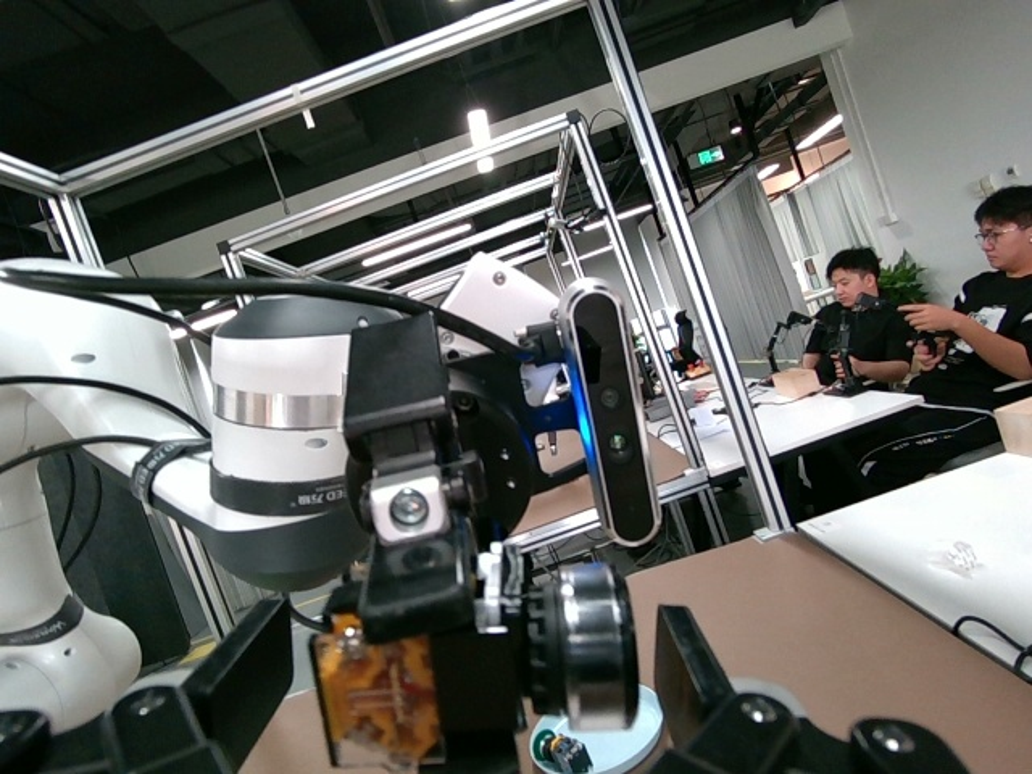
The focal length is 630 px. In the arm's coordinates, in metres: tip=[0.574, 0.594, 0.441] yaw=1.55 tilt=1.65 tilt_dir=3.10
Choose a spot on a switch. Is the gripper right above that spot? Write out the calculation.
Switch: at (484, 661)
Where the gripper would land: (479, 616)
Offset right in the picture ≈ 0.001 m
Offset up in the picture ≈ -0.018 m
Picture right, in the arm's axes = (cos(yaw), sin(yaw)) = (cos(1.55), sin(1.55)) = (0.021, 1.000)
Picture up, in the arm's axes = (-sin(yaw), cos(yaw)) = (-1.000, 0.021)
Move = offset right * picture right + offset up * picture up = 0.001 * (0.021, 1.000) + (-0.018) * (-1.000, 0.021) = (0.018, 0.001) m
Target = tip + move = (0.574, 0.594) + (0.018, 0.001) = (0.592, 0.595) m
Length of the move = sqrt(0.018^2 + 0.001^2) = 0.018 m
Lined up (within 0.02 m)? 0.018 < 0.02, so yes
